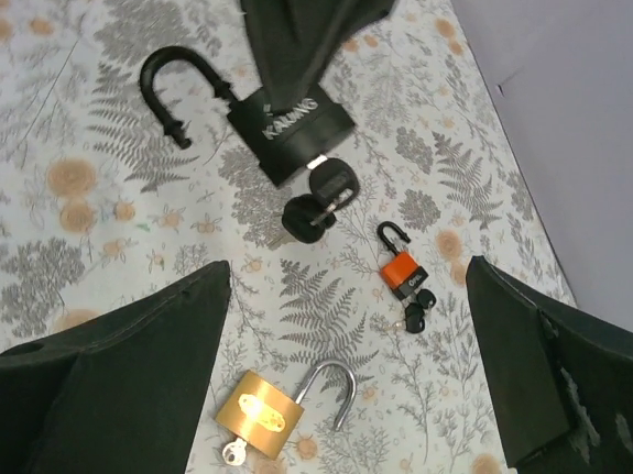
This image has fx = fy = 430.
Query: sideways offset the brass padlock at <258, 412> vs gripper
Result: left: 83mm
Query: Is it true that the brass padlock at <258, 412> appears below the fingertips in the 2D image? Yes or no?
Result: yes
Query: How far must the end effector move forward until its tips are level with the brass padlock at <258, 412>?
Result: 30mm
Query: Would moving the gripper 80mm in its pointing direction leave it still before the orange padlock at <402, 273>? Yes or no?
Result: yes
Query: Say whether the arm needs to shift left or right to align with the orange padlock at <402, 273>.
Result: right
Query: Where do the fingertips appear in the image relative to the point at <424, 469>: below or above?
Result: above
